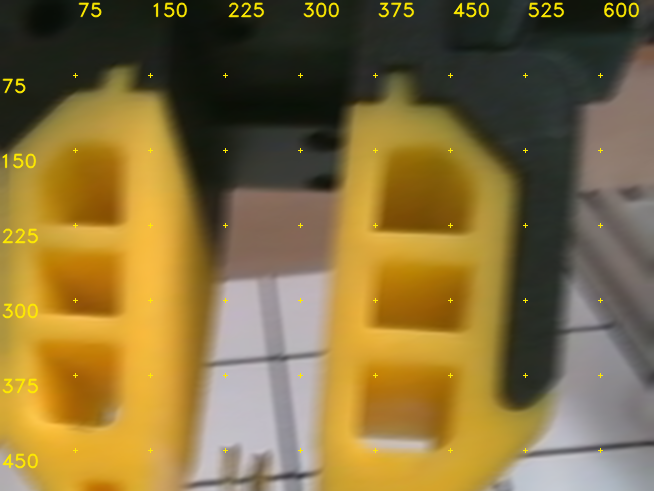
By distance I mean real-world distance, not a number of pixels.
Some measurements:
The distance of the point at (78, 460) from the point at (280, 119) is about 6.8 cm.
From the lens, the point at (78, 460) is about 10.5 cm away.
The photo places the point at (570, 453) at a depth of 46.9 cm.
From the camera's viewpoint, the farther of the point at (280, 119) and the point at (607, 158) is the point at (607, 158).
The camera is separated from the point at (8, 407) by 10.6 cm.
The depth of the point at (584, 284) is 60.3 cm.
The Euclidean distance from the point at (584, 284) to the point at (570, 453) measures 16.2 cm.
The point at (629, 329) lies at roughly 55.9 cm from the camera.
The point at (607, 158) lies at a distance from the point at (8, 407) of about 65.2 cm.
